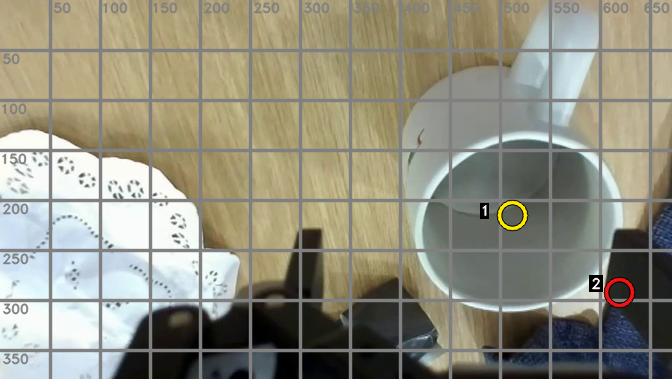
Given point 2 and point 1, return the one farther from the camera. point 1
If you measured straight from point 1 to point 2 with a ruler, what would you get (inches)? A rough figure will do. 6 inches
